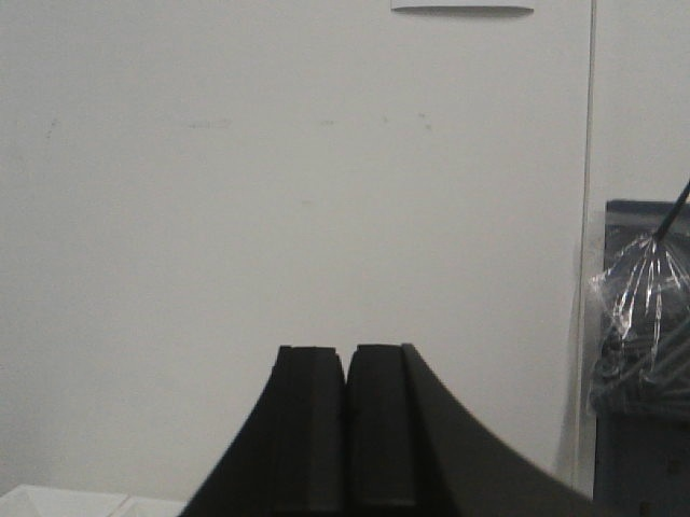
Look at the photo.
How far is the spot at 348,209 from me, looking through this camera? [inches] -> It's about 30.6 in away.
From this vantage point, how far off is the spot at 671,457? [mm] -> The spot at 671,457 sits about 706 mm away.
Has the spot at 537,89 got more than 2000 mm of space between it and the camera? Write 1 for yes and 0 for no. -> 0
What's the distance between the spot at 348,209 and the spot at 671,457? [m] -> Close to 0.546 m.
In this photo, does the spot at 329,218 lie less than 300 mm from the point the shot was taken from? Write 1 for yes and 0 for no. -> 0
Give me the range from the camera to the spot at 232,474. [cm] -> Roughly 7.2 cm from the viewpoint.
